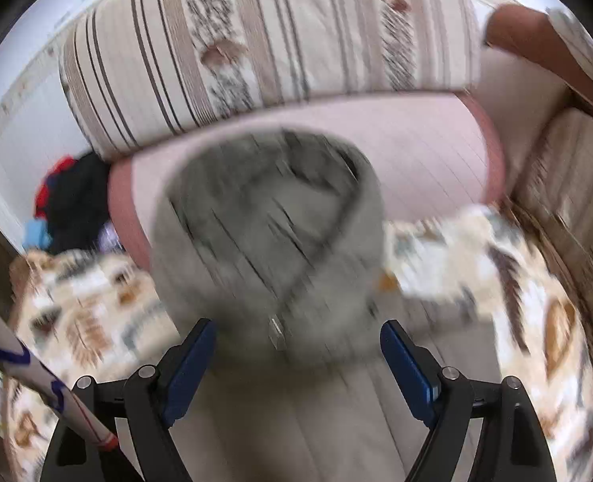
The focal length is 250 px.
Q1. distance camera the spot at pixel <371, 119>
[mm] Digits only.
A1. 330

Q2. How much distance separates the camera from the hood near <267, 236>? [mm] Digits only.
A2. 306

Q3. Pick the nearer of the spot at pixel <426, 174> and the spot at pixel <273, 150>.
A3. spot at pixel <273, 150>

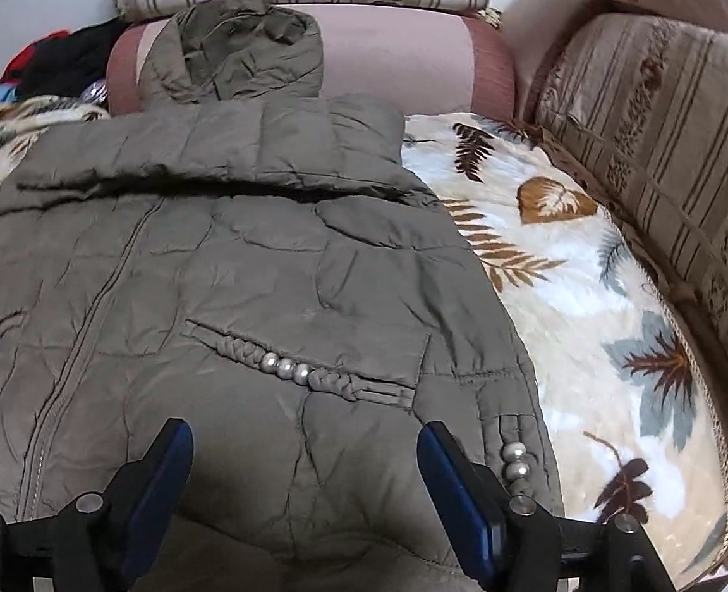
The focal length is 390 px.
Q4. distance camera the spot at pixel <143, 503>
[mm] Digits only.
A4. 63

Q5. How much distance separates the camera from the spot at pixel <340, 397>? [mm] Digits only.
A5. 190

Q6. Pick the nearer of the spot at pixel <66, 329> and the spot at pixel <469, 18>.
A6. spot at pixel <66, 329>

